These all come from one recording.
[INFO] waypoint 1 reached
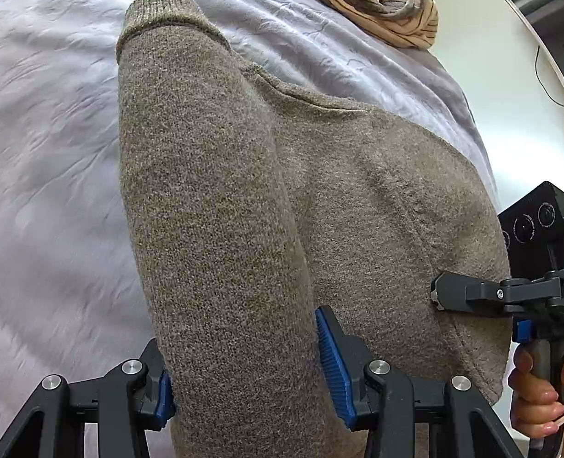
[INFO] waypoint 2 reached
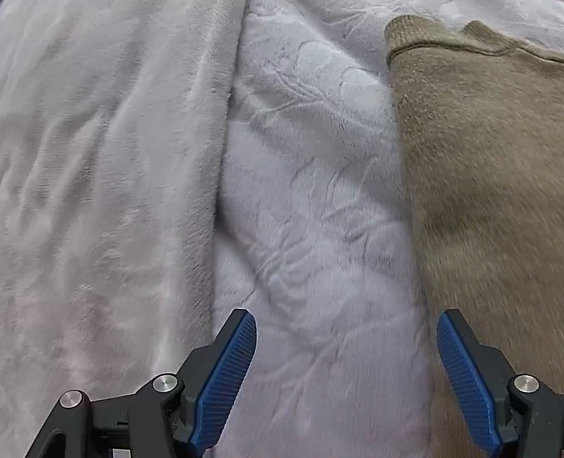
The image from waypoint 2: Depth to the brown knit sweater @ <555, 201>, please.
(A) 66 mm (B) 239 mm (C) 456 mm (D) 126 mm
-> D
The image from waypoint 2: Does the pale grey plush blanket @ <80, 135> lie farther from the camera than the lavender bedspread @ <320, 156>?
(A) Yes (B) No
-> A
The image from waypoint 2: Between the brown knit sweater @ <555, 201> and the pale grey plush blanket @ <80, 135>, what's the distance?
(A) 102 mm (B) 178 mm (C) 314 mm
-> C
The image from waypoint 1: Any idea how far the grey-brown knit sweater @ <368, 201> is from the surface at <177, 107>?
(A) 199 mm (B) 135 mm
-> B
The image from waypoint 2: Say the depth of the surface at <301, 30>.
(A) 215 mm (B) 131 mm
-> A
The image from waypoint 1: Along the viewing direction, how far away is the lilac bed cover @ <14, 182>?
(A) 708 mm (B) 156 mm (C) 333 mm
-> B
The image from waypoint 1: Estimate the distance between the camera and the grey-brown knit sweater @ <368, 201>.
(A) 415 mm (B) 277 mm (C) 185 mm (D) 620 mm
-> C
